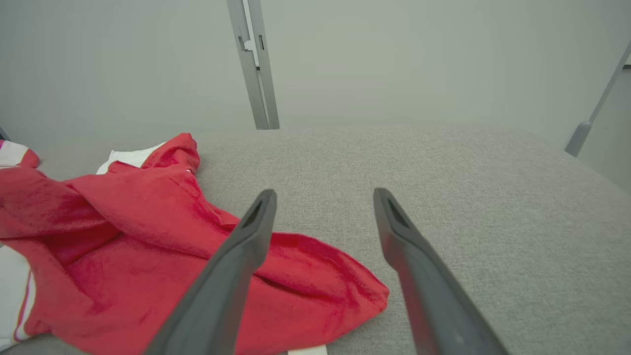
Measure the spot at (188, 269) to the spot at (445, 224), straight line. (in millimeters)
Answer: 236 mm
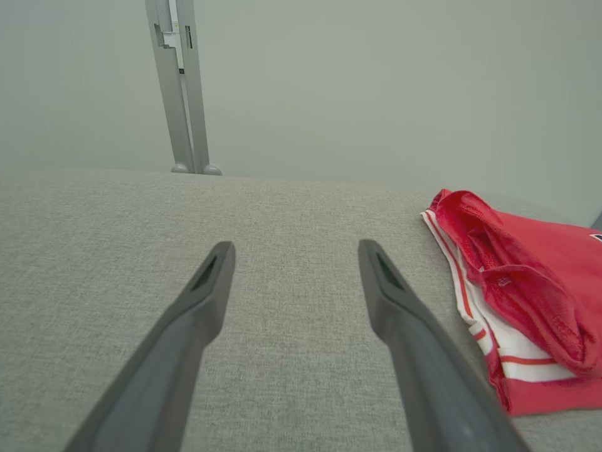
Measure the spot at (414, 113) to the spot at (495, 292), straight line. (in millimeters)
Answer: 488 mm
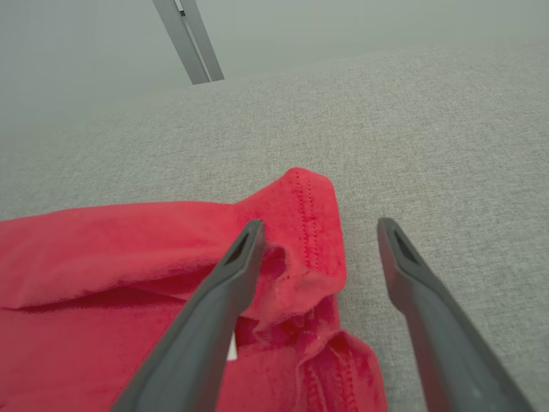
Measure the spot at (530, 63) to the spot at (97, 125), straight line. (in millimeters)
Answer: 456 mm
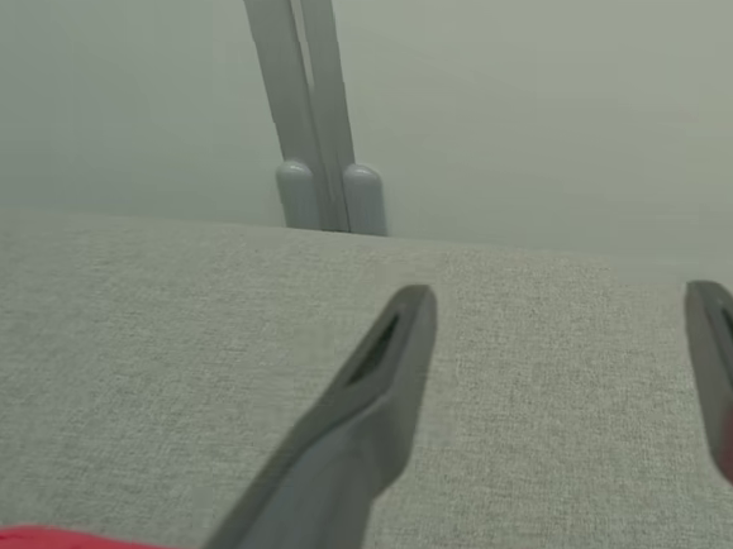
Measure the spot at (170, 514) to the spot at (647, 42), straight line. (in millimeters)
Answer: 499 mm
